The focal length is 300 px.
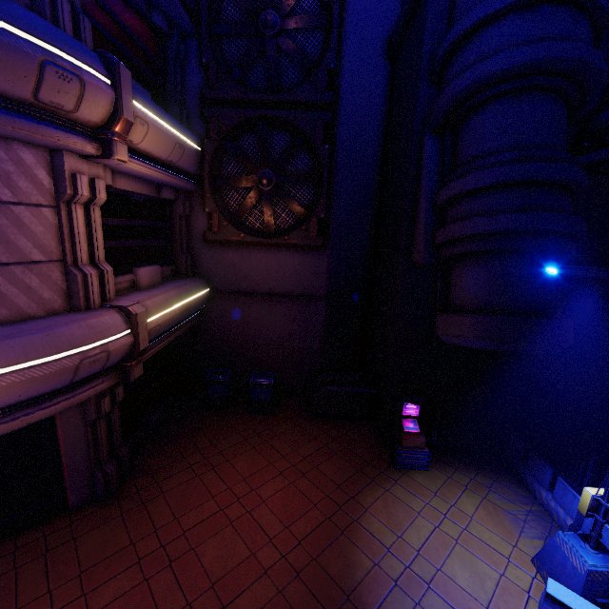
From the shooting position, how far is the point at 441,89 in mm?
7816

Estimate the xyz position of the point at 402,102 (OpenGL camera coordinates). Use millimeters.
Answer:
(3158, 6547, -9859)

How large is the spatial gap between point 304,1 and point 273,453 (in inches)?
528

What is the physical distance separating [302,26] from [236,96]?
2.71 m

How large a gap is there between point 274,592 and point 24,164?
8.74m

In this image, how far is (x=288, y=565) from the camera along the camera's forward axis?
19.8 ft

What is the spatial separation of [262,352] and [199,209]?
5.81 m

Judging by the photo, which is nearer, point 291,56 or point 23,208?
point 23,208

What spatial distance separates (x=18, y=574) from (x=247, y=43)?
13.9 metres

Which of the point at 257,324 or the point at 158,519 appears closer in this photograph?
the point at 158,519

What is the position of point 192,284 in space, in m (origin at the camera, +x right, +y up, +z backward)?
(-3.76, 0.69, -10.24)

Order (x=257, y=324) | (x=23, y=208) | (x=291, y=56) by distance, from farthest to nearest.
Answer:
1. (x=257, y=324)
2. (x=291, y=56)
3. (x=23, y=208)

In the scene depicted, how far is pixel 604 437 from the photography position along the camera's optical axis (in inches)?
254

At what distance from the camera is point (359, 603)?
5473mm

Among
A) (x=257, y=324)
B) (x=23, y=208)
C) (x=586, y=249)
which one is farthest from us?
(x=257, y=324)

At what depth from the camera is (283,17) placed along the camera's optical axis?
891 centimetres

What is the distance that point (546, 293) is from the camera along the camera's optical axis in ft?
20.0

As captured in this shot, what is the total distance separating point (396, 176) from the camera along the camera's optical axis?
32.9 ft

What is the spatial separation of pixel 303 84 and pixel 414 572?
12.4m

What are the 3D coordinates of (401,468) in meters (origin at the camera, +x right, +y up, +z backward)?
(2.75, -4.67, -8.66)

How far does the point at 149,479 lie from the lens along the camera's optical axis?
791 cm

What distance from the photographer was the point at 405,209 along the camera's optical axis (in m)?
8.69

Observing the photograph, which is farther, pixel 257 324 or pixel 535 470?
pixel 257 324
